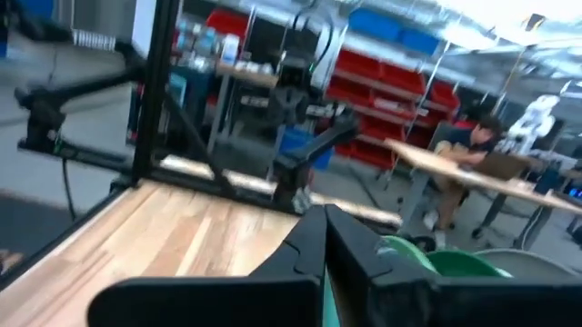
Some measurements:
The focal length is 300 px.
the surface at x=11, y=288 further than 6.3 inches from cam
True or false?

true

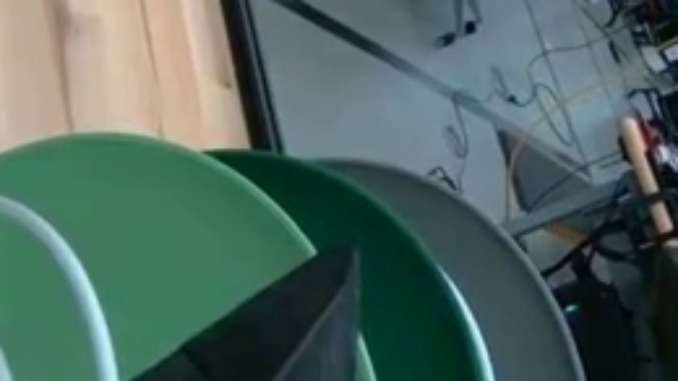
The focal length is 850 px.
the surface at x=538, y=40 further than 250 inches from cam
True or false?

false

